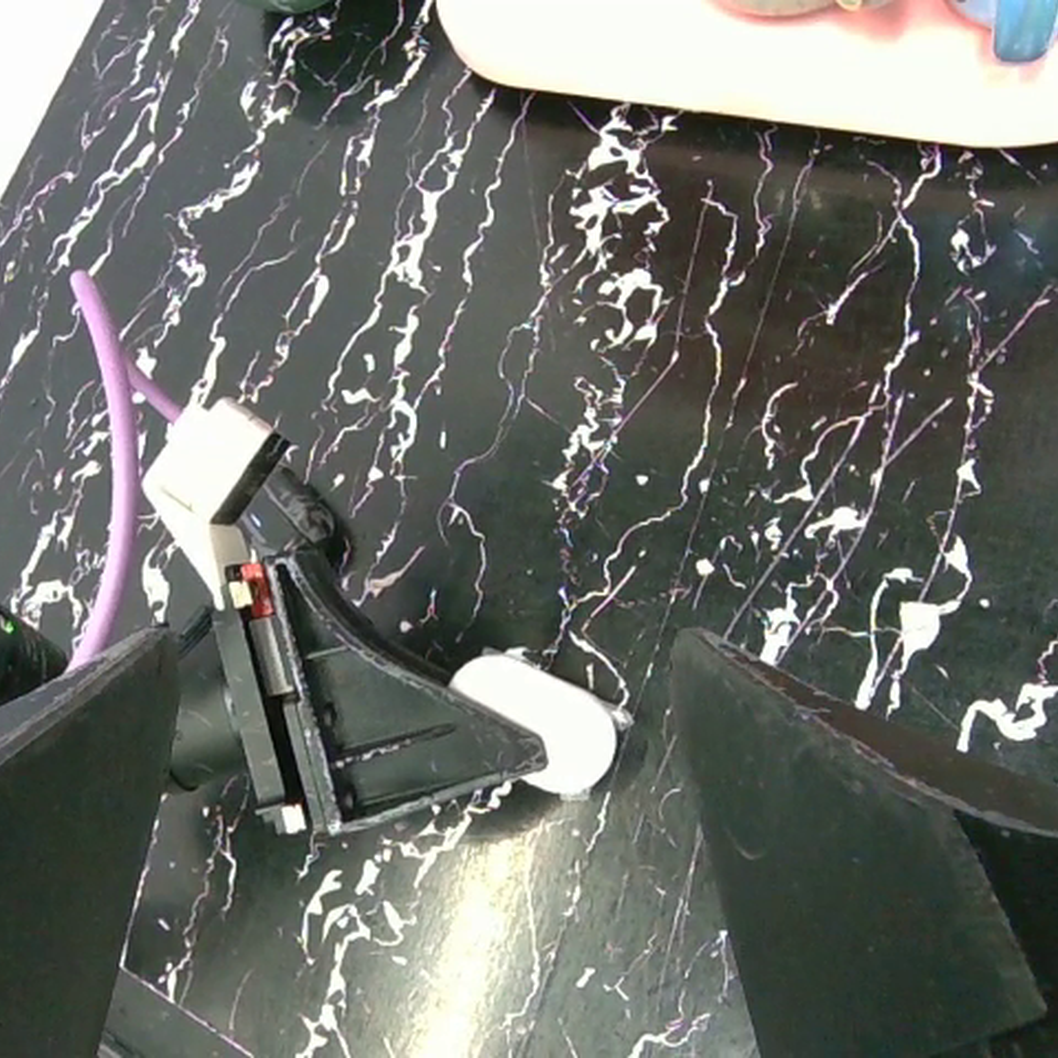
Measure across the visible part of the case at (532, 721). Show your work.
Real size ~ 6.8 cm
Edge pixels: (455, 677), (611, 767)
Size in pixels = sqrt((611 - 455)**2 + (767 - 677)**2) = 180 px
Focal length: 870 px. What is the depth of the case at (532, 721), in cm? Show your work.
Distance = focal length * real size / size in pixels = 870 * 6.8 / 180 = 32.9 cm
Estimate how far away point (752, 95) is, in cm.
39.1
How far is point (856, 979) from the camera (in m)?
0.085
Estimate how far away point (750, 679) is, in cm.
11.5
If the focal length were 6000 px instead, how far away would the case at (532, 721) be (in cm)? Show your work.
Distance = focal length * real size / size in pixels = 6000 * 6.8 / 180 = 226.7 cm
